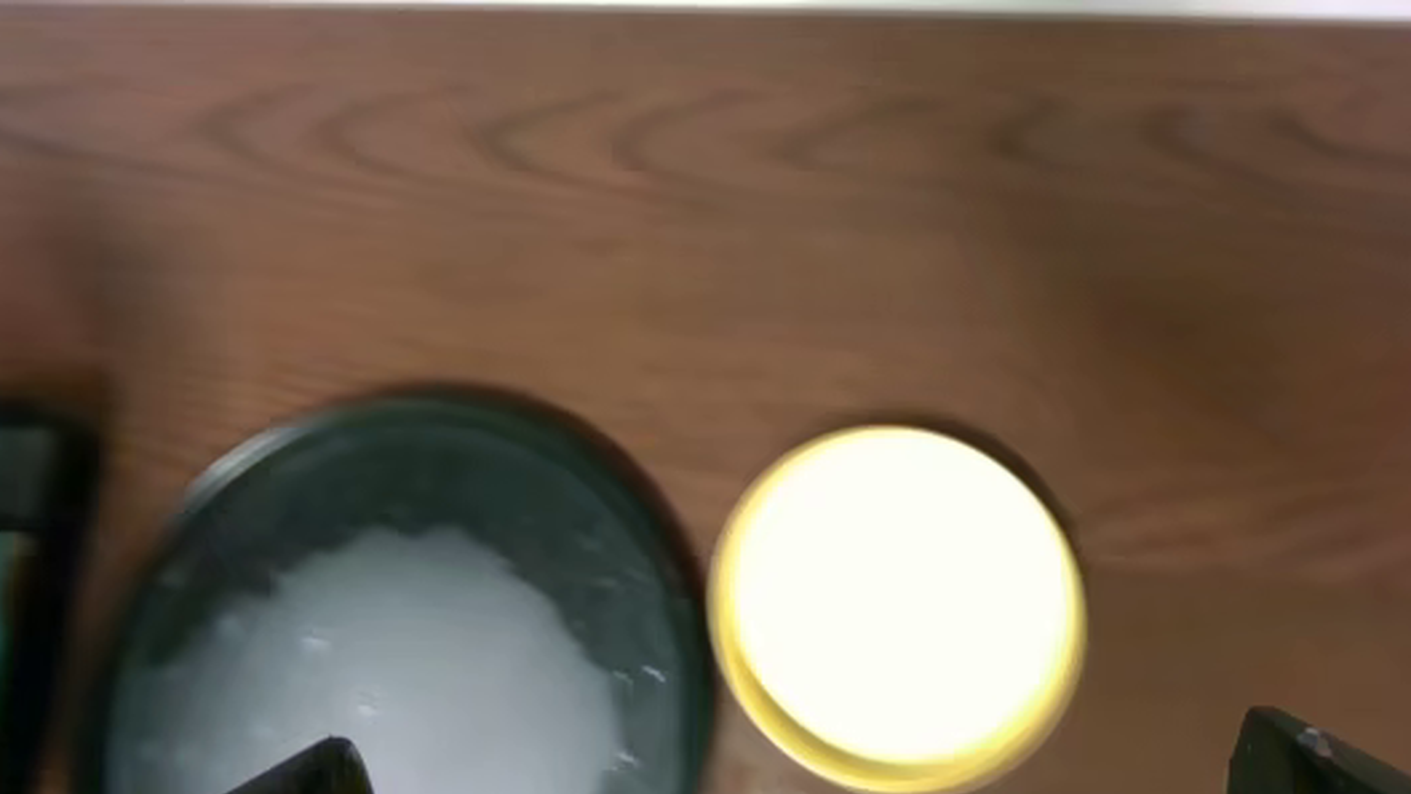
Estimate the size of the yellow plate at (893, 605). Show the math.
Real size ≈ 20.4 cm
Edge pixels: (762, 477), (1033, 747)
Size in pixels = √((1033 - 762)² + (747 - 477)²) = 383 px
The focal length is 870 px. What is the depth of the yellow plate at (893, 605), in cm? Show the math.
Depth = focal length · real size / size in pixels = 870 · 20.4 / 383 = 46.3 cm
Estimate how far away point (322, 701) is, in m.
0.496
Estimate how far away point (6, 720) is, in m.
0.492
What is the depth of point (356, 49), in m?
0.610
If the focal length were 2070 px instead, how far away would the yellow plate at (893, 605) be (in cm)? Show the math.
Depth = focal length · real size / size in pixels = 2070 · 20.4 / 383 = 110.3 cm
